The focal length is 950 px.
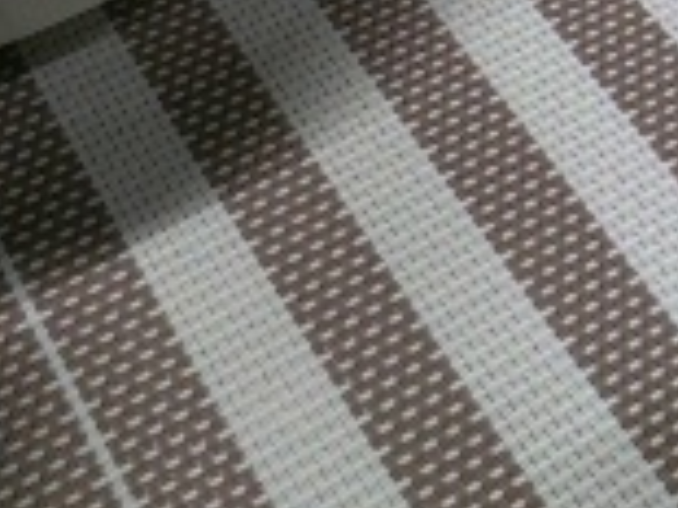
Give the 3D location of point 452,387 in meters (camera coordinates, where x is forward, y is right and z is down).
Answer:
(0.096, 0.012, 0.014)

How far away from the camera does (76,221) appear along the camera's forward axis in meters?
0.10

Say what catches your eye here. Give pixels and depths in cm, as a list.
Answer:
- striped placemat (513, 304): 9.9 cm

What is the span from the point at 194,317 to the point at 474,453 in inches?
1.26

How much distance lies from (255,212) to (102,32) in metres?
0.03

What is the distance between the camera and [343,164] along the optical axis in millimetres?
107

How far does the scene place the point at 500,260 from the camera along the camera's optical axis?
3.99 inches

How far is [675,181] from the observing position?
10.5 cm

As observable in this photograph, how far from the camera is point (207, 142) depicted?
108 millimetres

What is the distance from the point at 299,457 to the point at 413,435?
12mm

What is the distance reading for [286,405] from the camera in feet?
0.31

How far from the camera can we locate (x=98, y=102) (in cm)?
11.1

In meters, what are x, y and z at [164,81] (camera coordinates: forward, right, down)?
(0.112, -0.020, -0.020)

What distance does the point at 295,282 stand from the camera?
0.331ft

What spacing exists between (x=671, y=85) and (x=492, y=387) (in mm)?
43
